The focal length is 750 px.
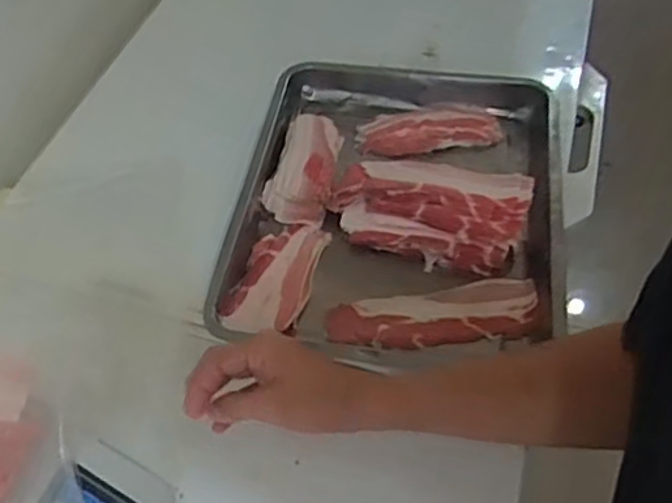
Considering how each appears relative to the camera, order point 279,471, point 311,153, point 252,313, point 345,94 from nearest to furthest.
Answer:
point 279,471 → point 252,313 → point 311,153 → point 345,94

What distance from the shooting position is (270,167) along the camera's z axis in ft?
2.840

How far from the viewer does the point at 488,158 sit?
35.37 inches

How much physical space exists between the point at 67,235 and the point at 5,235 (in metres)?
0.070

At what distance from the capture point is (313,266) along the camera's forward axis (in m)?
0.802

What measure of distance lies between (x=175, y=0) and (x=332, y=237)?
43.0 centimetres

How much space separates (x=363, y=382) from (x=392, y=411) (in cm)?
3.0

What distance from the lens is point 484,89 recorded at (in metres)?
0.903

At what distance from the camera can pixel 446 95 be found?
3.032 feet

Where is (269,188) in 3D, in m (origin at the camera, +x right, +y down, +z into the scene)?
(-0.075, -0.072, 0.841)

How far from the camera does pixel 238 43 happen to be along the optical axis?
1.079 m

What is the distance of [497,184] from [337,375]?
12.98 inches

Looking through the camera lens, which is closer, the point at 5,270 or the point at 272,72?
the point at 5,270

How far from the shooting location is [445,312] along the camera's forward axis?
0.763 metres

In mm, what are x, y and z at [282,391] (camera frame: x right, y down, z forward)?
(-41, 106, 563)

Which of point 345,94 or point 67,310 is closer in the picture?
point 67,310

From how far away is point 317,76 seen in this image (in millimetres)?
927

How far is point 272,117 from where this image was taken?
0.944m

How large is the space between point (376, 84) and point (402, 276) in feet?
0.887

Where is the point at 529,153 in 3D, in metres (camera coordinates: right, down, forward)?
(0.225, -0.116, 0.906)

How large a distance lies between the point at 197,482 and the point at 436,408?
23.4 cm

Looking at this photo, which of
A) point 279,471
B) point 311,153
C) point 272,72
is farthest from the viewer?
point 272,72

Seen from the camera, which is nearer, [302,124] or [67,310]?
[67,310]
